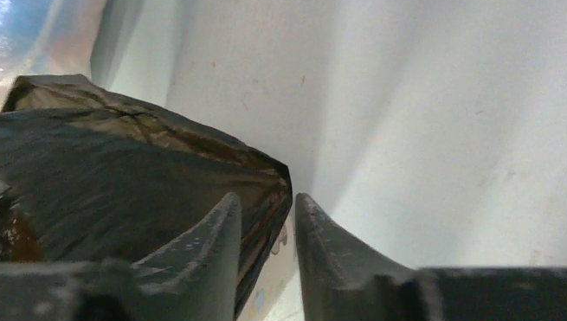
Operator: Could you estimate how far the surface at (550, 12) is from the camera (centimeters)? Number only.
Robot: 27.3
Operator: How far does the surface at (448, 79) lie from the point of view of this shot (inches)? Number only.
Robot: 12.0
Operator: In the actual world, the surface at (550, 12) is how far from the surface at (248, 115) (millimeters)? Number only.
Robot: 262
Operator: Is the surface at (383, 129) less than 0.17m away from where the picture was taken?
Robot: no
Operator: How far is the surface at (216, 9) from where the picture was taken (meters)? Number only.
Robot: 0.386
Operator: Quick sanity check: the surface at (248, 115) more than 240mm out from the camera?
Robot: yes
